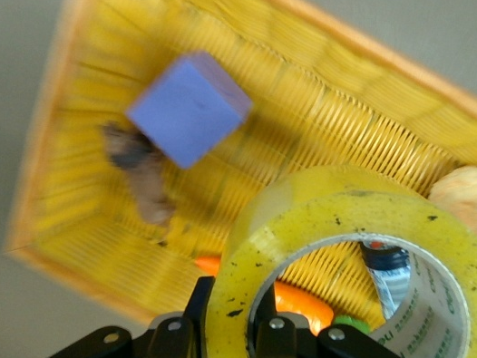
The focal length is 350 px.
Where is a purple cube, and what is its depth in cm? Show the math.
Location: (193, 106)
Endpoints: (159, 77), (221, 139)
Apparent size = sqrt((221 - 159)**2 + (139 - 77)**2) = 88 px
True size ~ 6.0 cm
Distance = focal length * true size / apparent size = 350 * 6.0 / 88 = 23.9 cm
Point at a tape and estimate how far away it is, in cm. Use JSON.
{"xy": [451, 326], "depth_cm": 12.9}
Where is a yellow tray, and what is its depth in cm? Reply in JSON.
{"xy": [338, 98], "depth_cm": 29.2}
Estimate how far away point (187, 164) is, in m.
0.261
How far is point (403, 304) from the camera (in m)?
0.169
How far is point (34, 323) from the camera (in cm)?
39.2
